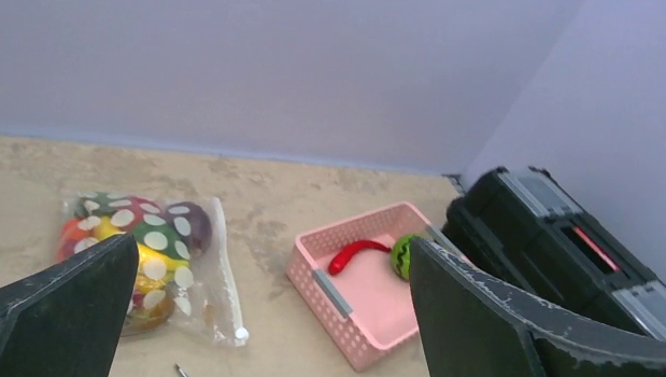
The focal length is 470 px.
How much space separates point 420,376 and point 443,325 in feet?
2.18

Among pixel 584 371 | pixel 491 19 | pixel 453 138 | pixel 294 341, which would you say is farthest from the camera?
pixel 453 138

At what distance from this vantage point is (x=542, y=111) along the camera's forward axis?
1071 millimetres

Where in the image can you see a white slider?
[242, 335]

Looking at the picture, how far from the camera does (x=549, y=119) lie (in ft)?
3.46

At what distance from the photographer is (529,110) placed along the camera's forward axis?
1101mm

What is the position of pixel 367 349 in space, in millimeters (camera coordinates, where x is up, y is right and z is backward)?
(-215, 44, -638)

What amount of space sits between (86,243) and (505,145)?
0.95 m

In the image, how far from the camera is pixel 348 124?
1.01 metres

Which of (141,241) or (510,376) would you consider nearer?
(510,376)

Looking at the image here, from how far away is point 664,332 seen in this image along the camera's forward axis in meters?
0.68

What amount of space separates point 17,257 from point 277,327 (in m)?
0.37

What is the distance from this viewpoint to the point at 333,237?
2.618ft

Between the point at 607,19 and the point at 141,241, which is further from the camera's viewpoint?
the point at 607,19

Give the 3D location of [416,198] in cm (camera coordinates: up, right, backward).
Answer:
(-2.2, 18.9, -108.7)

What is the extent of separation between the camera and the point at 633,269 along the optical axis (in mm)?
783

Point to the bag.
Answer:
(145, 257)

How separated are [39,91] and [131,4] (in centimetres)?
22.1

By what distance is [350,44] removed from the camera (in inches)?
34.35
